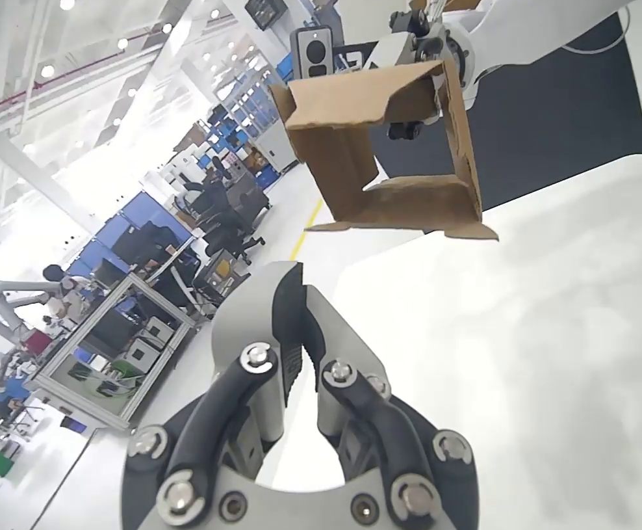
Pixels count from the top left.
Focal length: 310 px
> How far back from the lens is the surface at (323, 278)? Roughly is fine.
2.3 m
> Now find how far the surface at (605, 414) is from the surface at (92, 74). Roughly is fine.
9.1 m
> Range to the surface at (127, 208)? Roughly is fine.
6.9 m
